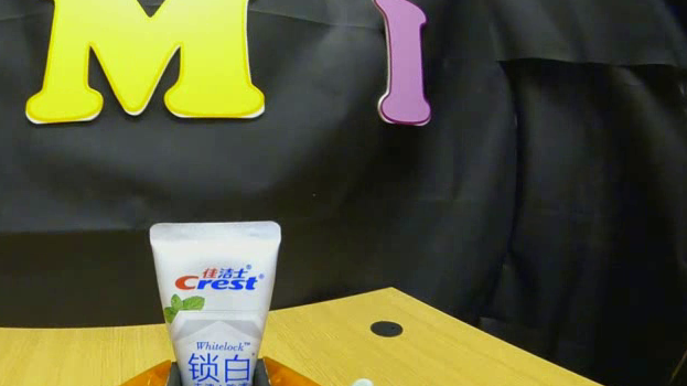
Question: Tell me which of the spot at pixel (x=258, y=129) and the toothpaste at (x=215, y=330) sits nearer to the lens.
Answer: The toothpaste at (x=215, y=330).

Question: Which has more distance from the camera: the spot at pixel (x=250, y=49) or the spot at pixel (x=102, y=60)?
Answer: The spot at pixel (x=250, y=49).

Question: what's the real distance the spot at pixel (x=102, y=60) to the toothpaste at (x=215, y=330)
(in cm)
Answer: About 45.1 cm.

